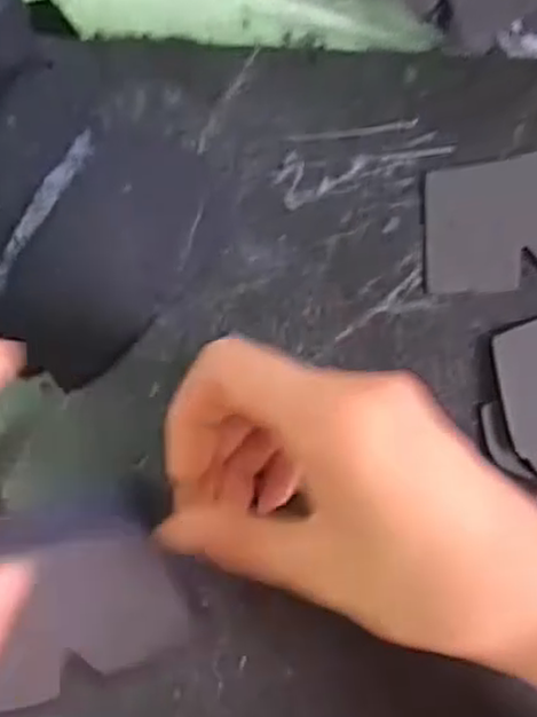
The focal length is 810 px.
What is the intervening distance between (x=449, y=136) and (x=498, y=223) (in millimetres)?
41

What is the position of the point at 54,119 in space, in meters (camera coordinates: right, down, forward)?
(-0.077, -0.083, 0.307)

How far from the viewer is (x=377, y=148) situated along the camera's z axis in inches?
13.84

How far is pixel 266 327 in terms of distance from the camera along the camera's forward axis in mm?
322

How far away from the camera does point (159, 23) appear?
0.375 metres

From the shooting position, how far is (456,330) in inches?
13.32

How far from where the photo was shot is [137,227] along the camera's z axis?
0.311 metres

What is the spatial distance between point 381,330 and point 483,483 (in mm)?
108

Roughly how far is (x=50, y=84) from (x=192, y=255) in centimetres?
7.8

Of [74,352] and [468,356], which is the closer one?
[74,352]

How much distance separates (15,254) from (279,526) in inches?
5.38

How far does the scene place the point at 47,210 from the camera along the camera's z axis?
0.298 meters

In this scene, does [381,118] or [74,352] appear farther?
[381,118]

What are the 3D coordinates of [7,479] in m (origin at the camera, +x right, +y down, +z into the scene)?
(-0.095, 0.044, 0.285)

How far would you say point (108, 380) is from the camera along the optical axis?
1.006ft

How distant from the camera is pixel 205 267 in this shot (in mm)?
320

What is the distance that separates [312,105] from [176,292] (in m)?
0.097

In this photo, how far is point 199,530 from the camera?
0.258 metres

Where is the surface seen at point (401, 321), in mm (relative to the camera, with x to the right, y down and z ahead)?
(53, -13, 334)

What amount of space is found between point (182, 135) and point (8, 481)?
14.9cm
